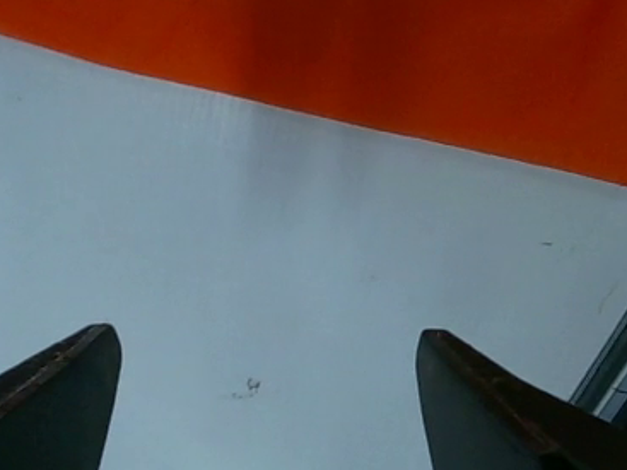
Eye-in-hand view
Distance between the spot at (263, 40) and the spot at (7, 385) please
(A) 8.4 cm
(B) 14.1 cm
-> (B)
Hey, which is nearer the camera, the spot at (325, 465) or the spot at (263, 40)?
(A) the spot at (325, 465)
(B) the spot at (263, 40)
-> (B)
delta depth the spot at (76, 110) vs the spot at (7, 385)?
(A) 13.3 cm
(B) 9.2 cm
-> (A)
Depth-wise, the spot at (96, 417) or the spot at (113, 440): which comes first?
(A) the spot at (113, 440)
(B) the spot at (96, 417)
-> (B)
